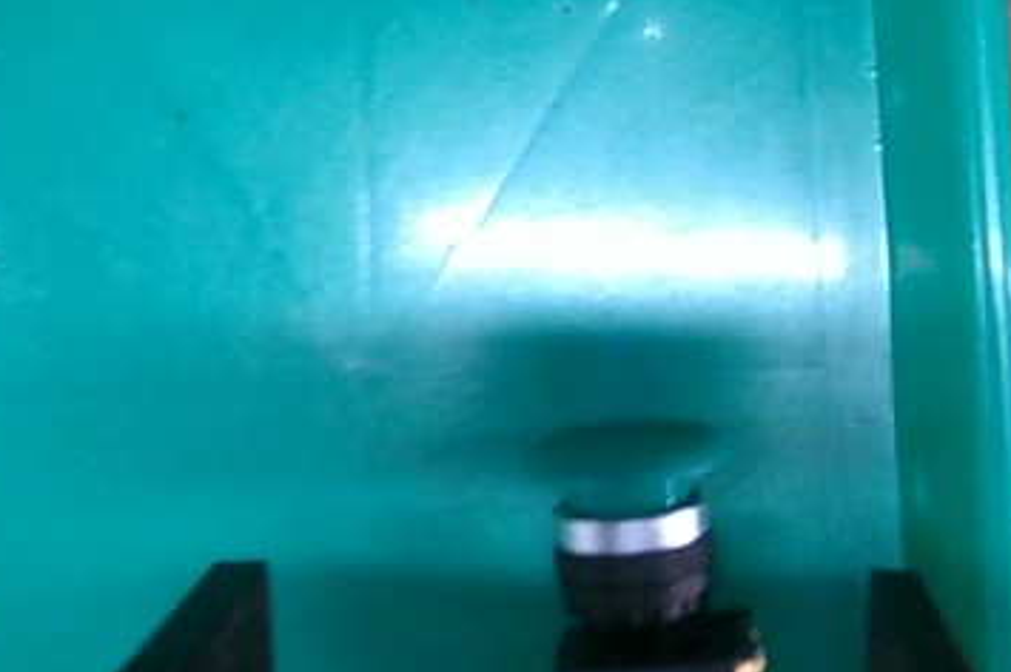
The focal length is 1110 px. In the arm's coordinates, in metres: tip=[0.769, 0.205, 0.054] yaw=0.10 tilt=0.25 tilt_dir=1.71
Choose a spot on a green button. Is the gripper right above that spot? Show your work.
Green button: pixel (647, 659)
Where the gripper would land: (590, 565)
Error right in the image ≈ 0.010 m
Error up in the image ≈ -0.015 m
Image right, in the arm's axes = (cos(yaw), sin(yaw)) = (cos(0.10), sin(0.10)) = (0.995, 0.100)
Image up, in the arm's axes = (-sin(yaw), cos(yaw)) = (-0.100, 0.995)
Move = error right × image right + error up × image up = 0.010 × (0.995, 0.100) + (-0.015) × (-0.100, 0.995) = (0.011, -0.014) m
New position = tip + move = (0.769, 0.205) + (0.011, -0.014) = (0.780, 0.191) m
Distance to move = √(0.011² + (-0.014)²) = 0.018 m
Lined up (within 0.02 m)? 0.018 < 0.02, so yes
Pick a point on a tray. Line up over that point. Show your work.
Tray: pixel (303, 84)
Where the gripper would land: (590, 565)
Error right in the image ≈ -0.062 m
Error up in the image ≈ 0.095 m
Image right, in the arm's axes = (cos(yaw), sin(yaw)) = (cos(0.10), sin(0.10)) = (0.995, 0.100)
Image up, in the arm's axes = (-sin(yaw), cos(yaw)) = (-0.100, 0.995)
Move = error right × image right + error up × image up = -0.062 × (0.995, 0.100) + 0.095 × (-0.100, 0.995) = (-0.071, 0.088) m
New position = tip + move = (0.769, 0.205) + (-0.071, 0.088) = (0.698, 0.293) m
Distance to move = √((-0.071)² + 0.088²) = 0.113 m
Lined up already (within 0.02 m)? 0.113 ≥ 0.02, so no
